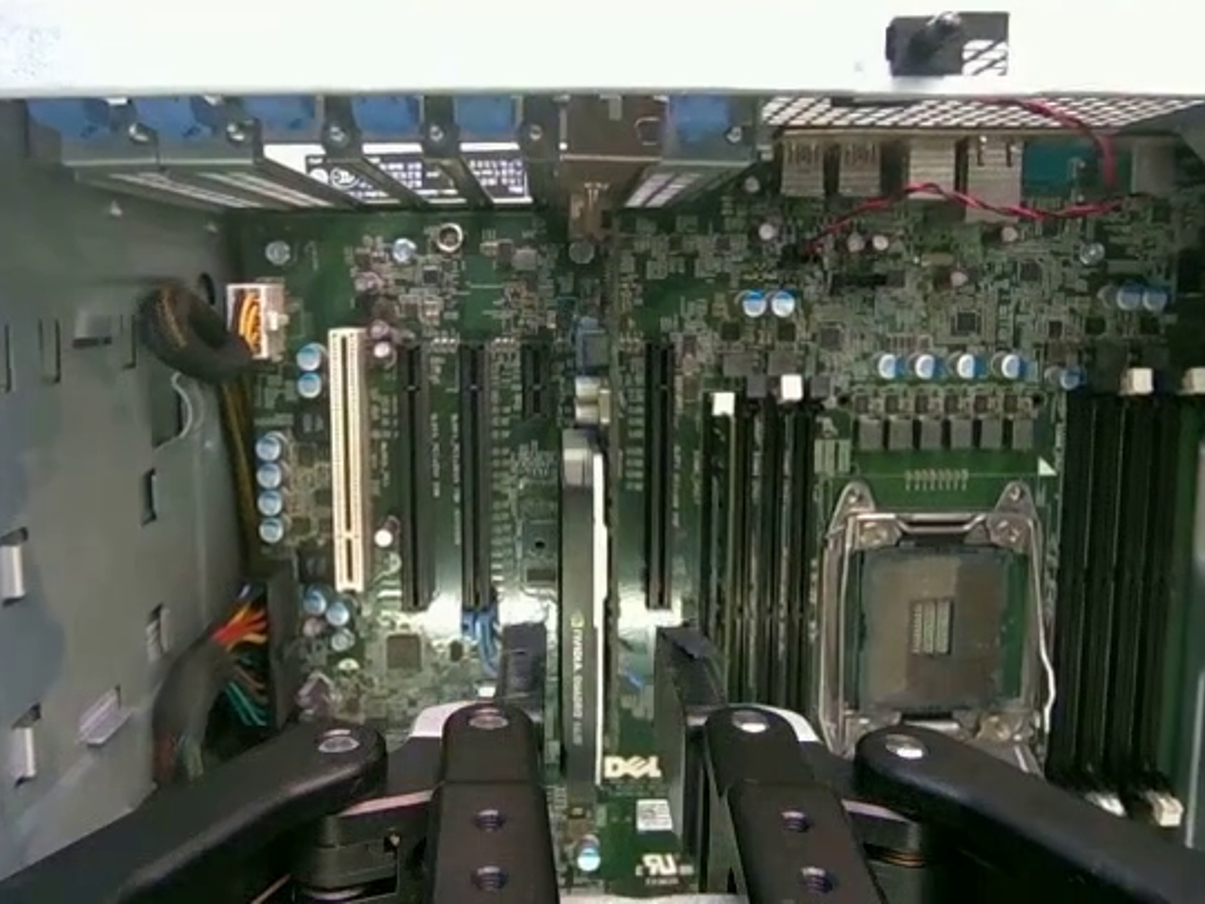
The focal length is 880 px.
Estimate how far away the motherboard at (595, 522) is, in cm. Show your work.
True span ≈ 29.9 cm
Opposite edges: (257, 539), (1144, 495)
Span in the image = √((1144 - 257)² + (539 - 495)²) = 888 px
Depth = focal length · true span / span in the image = 880 · 29.9 / 888 = 29.6 cm
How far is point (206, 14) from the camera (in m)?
0.136
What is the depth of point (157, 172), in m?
0.191
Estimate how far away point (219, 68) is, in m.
0.138
